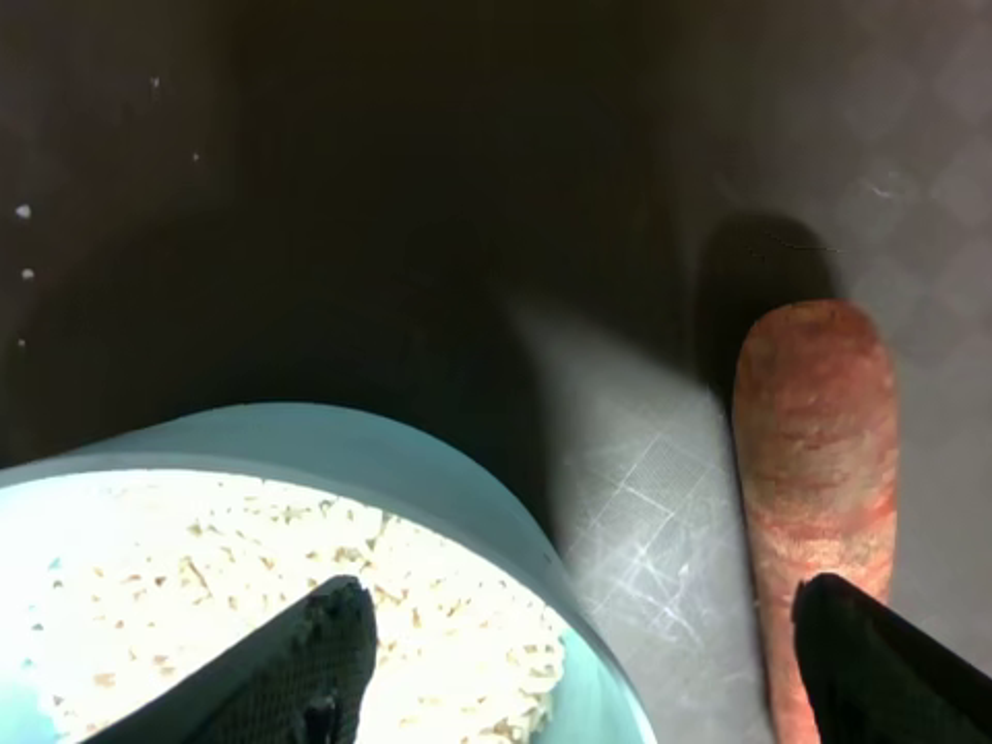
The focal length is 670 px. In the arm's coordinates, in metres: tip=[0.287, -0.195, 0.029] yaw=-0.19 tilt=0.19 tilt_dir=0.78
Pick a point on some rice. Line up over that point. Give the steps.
Rice: at (153, 598)
Going straight down, the gripper lands at: (554, 492)
Gap right in the picture ≈ -0.074 m
Gap up in the picture ≈ -0.015 m
Picture right, in the arm's axes = (cos(yaw), sin(yaw)) = (cos(-0.19), sin(-0.19)) = (0.982, -0.189)
Picture up, in the arm's axes = (-sin(yaw), cos(yaw)) = (0.189, 0.982)
Move = gap right × picture right + gap up × picture up = -0.074 × (0.982, -0.189) + (-0.015) × (0.189, 0.982) = (-0.076, -0.001) m
Target = tip + move = (0.287, -0.195) + (-0.076, -0.001) = (0.211, -0.196) m
Length of the move = √((-0.076)² + (-0.001)²) = 0.076 m
Lined up before moving (within 0.02 m)? 0.076 ≥ 0.02, so no
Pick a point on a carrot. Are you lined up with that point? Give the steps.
Carrot: at (815, 389)
Going straight down, the gripper lands at: (554, 492)
Gap right in the picture ≈ 0.037 m
Gap up in the picture ≈ 0.029 m
Picture right, in the arm's axes = (cos(yaw), sin(yaw)) = (cos(-0.19), sin(-0.19)) = (0.982, -0.189)
Picture up, in the arm's axes = (-sin(yaw), cos(yaw)) = (0.189, 0.982)
Move = gap right × picture right + gap up × picture up = 0.037 × (0.982, -0.189) + 0.029 × (0.189, 0.982) = (0.042, 0.021) m
Target = tip + move = (0.287, -0.195) + (0.042, 0.021) = (0.329, -0.174) m
Length of the move = √(0.042² + 0.021²) = 0.047 m
Lined up (within 0.02 m)? 0.047 ≥ 0.02, so no
